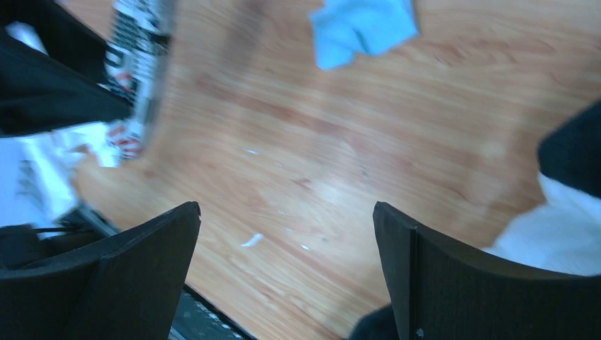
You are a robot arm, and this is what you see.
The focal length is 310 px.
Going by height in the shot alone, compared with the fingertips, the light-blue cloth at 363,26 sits higher.
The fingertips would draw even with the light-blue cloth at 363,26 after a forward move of 20.2 centimetres.
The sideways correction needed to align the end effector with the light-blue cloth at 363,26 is 6.7 centimetres right.
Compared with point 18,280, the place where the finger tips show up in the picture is higher.
